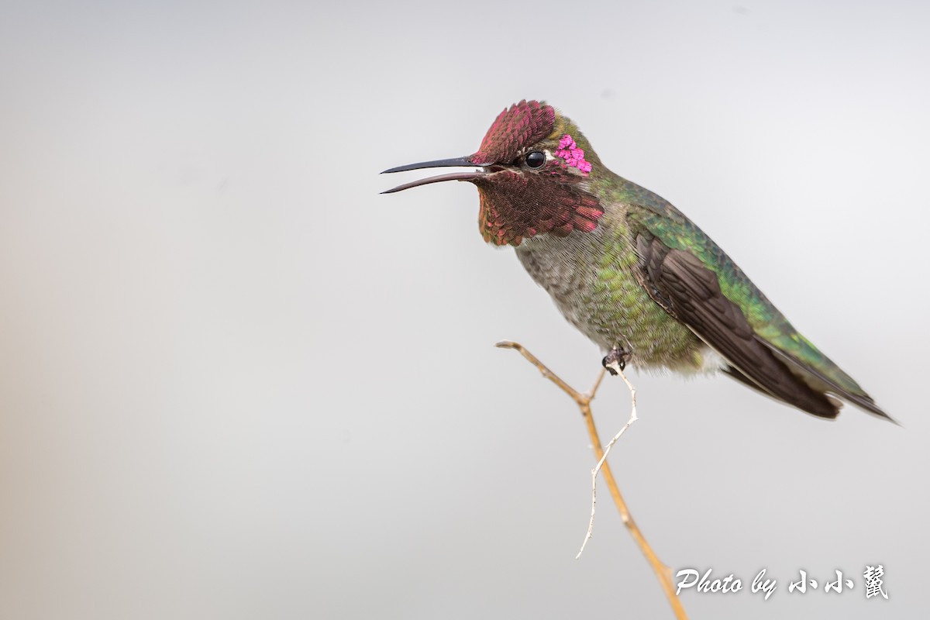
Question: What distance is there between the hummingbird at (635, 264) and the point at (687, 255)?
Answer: About 9 millimetres.

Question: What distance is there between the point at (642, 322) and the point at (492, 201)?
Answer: About 36 millimetres.

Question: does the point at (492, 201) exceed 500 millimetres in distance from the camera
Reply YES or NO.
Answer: NO.

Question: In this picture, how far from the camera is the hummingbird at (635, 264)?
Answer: About 241 millimetres.

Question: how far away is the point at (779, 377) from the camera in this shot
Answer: About 241 millimetres.

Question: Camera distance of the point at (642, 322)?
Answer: About 243 millimetres.

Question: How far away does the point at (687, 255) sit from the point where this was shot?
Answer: About 242 millimetres.

